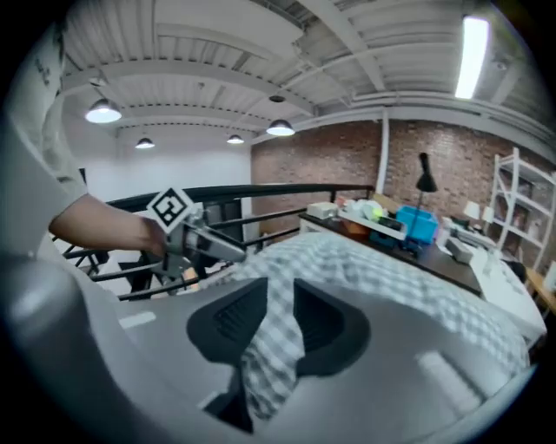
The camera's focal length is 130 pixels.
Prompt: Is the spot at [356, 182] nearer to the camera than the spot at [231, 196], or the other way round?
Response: the spot at [231, 196]

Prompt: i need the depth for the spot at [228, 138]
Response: 507cm

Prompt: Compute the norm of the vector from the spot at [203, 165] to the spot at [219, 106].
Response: 261cm

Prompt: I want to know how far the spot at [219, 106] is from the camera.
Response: 291cm

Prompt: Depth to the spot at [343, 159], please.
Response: 274cm

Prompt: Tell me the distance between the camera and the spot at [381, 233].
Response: 59cm

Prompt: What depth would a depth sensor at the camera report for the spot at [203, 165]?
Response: 482cm

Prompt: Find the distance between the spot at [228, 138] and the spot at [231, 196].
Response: 583cm

